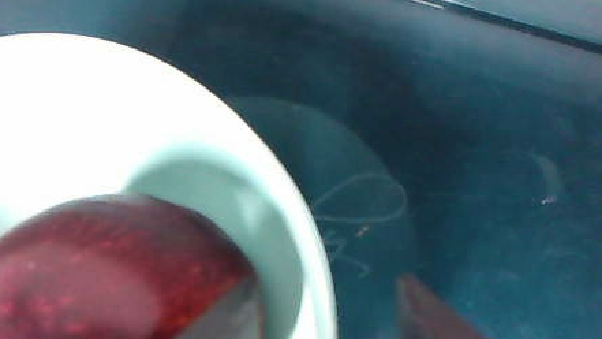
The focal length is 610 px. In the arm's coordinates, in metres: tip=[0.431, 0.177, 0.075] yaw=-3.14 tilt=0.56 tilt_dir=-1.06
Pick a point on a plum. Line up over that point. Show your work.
Plum: at (83, 316)
Going straight down, the gripper lands at: (329, 298)
Offset right in the picture ≈ -0.038 m
Offset up in the picture ≈ -0.002 m
Picture right, in the arm's axes = (cos(yaw), sin(yaw)) = (cos(-3.14), sin(-3.14)) = (-1.000, -0.002)
Picture up, in the arm's axes = (-sin(yaw), cos(yaw)) = (0.002, -1.000)
Move = offset right × picture right + offset up × picture up = -0.038 × (-1.000, -0.002) + (-0.002) × (0.002, -1.000) = (0.038, 0.002) m
Target = tip + move = (0.431, 0.177) + (0.038, 0.002) = (0.469, 0.179) m
Distance to move = √(0.038² + 0.002²) = 0.038 m
Lined up to begin with (within 0.02 m)? 0.038 ≥ 0.02, so no
